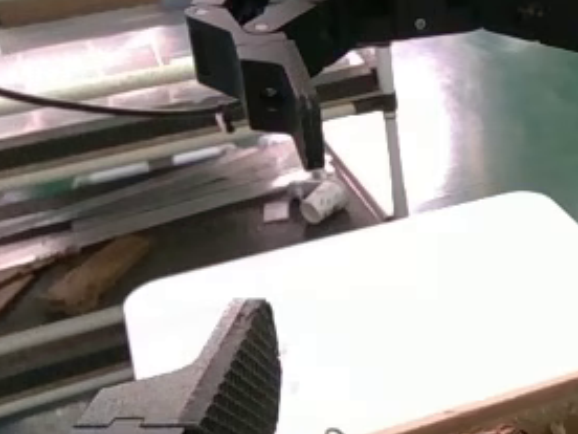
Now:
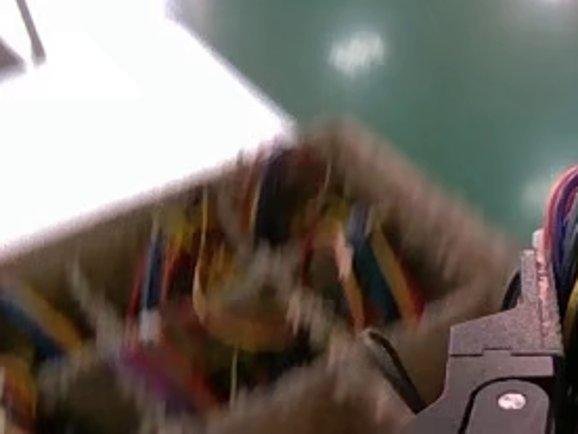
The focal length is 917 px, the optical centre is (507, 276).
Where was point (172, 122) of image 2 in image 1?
[544, 282]
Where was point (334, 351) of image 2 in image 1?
out of view
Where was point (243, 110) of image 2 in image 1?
out of view
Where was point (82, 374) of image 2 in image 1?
out of view
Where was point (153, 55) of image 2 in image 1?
[524, 217]
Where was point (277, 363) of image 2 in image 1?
out of view
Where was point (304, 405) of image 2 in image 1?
out of view
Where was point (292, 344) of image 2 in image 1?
out of view
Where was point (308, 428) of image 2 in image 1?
out of view
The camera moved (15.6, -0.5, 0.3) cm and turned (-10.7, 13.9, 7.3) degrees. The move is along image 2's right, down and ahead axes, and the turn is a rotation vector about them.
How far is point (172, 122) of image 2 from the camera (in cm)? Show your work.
Match in image 1: (544, 282)
Lens distortion: small
With the camera's turn undone = (544, 282) rotated by (10.7, -13.9, -7.3) degrees = (307, 117)
Parallax in x = 307 - 172 = 135 px
Pixels from centre = 307 - 507 = -200 px
Depth = (focal length * move right - pixels from centre * move ahead) / parallax = (917 * 15.6 - (-200) * 0.3) / 135 = (14305.2 - (-60)) / 135 = 14365.2 / 135 = 106.4 cm
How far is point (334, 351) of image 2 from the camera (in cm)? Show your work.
Match in image 1: out of view, so can't triangulate
Estimated depth: about 48.1 cm
